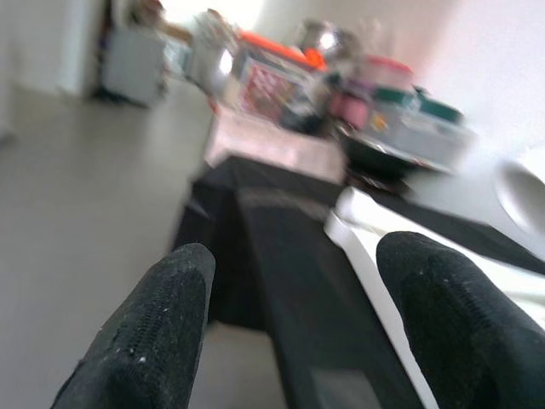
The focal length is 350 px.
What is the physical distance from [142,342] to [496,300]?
0.07 metres

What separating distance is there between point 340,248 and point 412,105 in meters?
0.65

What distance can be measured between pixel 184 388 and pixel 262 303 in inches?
12.73

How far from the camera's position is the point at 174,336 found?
0.07 metres

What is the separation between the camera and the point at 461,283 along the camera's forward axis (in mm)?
70

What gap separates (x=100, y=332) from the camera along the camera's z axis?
6.5 cm

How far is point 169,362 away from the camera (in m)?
0.07

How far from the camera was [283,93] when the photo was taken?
123.0 cm

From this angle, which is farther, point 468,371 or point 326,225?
point 326,225

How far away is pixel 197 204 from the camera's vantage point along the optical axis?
860 mm

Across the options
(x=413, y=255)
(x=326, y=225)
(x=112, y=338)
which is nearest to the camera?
(x=112, y=338)

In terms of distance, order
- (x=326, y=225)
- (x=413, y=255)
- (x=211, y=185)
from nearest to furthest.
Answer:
(x=413, y=255)
(x=326, y=225)
(x=211, y=185)

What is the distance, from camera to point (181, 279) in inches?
3.05

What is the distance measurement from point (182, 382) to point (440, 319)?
0.05 metres

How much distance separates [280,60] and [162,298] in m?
1.23

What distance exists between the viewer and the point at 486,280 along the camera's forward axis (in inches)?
2.81

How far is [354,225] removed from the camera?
54.1 cm

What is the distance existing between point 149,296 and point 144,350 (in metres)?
0.01

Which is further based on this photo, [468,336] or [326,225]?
[326,225]

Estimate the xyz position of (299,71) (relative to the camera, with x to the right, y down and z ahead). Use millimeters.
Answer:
(80, -471, 1218)

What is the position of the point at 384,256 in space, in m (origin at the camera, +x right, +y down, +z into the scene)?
(0.030, 0.015, 0.098)

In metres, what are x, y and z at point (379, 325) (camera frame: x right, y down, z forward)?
(0.119, 0.139, 0.401)

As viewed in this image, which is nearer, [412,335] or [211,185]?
[412,335]
